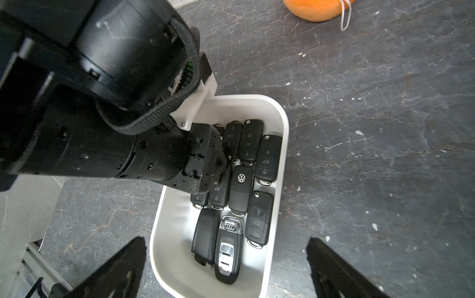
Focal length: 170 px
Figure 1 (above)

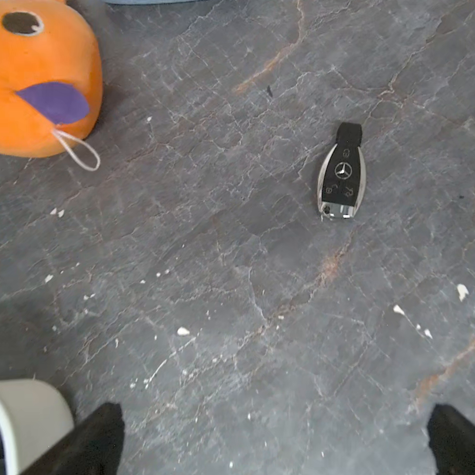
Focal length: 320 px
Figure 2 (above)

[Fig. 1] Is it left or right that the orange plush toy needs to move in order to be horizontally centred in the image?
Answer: left
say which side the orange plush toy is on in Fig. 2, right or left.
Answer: left
